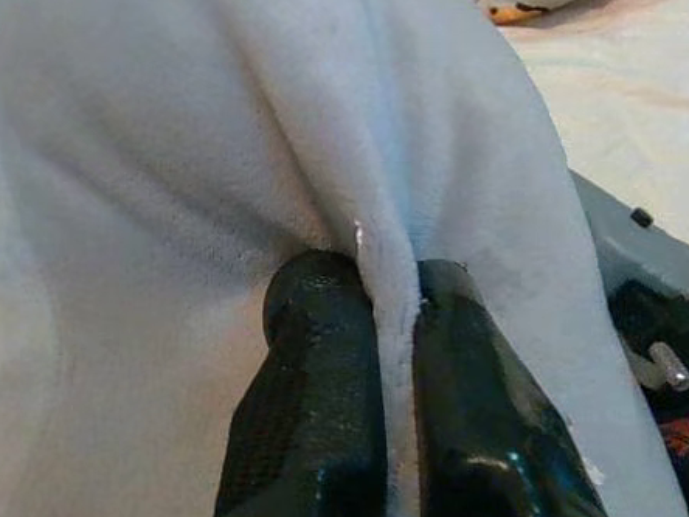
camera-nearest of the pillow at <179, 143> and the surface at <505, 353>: The surface at <505, 353>
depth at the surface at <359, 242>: 8 cm
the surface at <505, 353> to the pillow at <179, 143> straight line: 6 cm
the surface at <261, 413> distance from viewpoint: 7 cm
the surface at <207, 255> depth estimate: 11 cm
